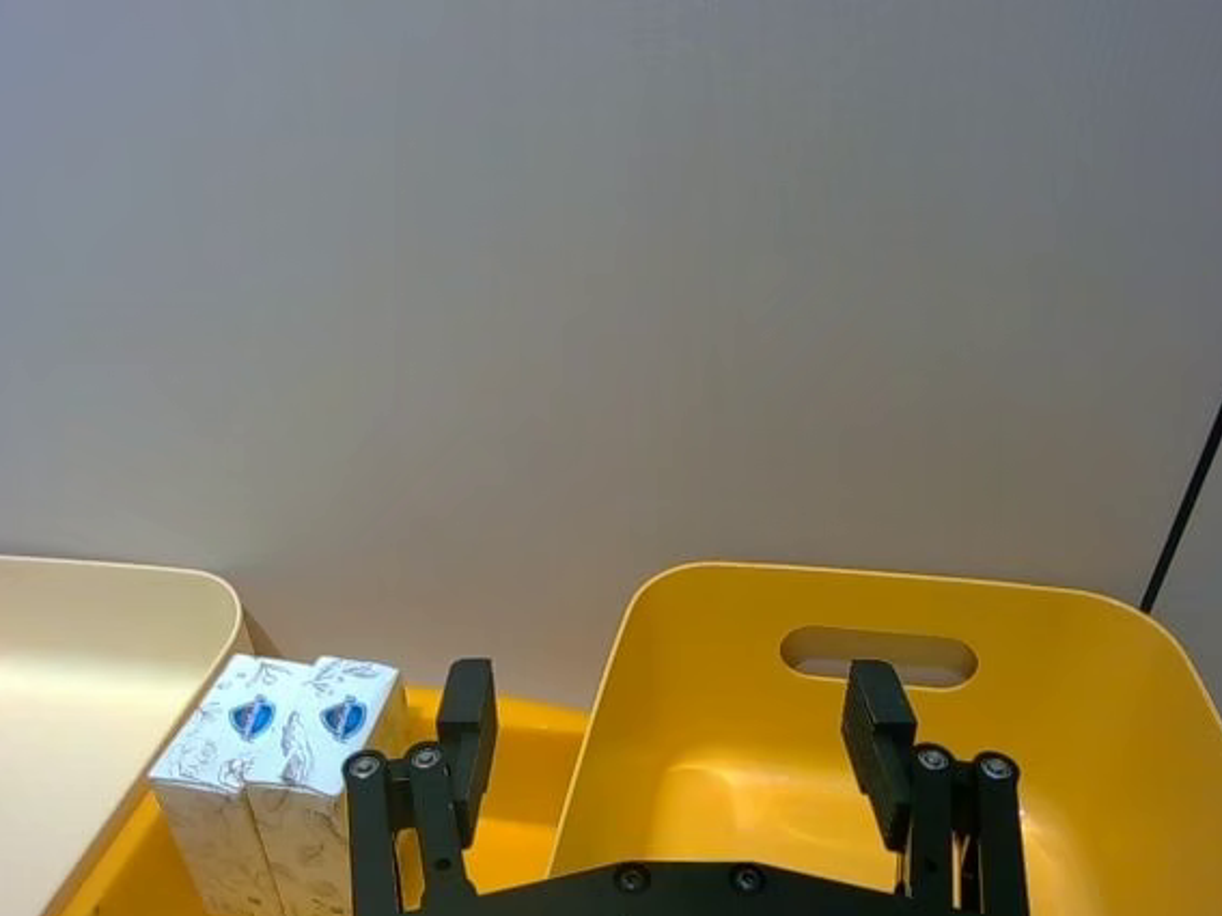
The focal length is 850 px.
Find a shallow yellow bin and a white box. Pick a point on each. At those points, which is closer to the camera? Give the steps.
Shallow yellow bin: pixel (1169, 914), depth ≈ 28.3 cm
White box: pixel (350, 710), depth ≈ 31.4 cm
Depths: 28.3 < 31.4
Closer to the camera: shallow yellow bin
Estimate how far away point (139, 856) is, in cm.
31.1
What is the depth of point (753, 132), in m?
0.250
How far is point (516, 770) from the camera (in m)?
0.363
